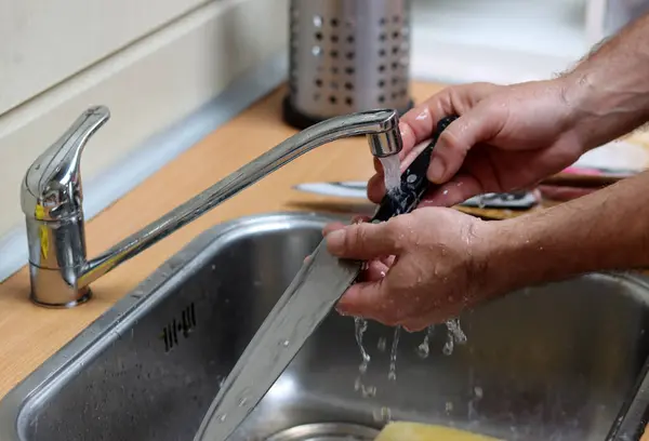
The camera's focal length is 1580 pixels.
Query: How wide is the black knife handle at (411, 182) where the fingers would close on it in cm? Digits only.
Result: 2.3
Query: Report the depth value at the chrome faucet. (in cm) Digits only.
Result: 108.4
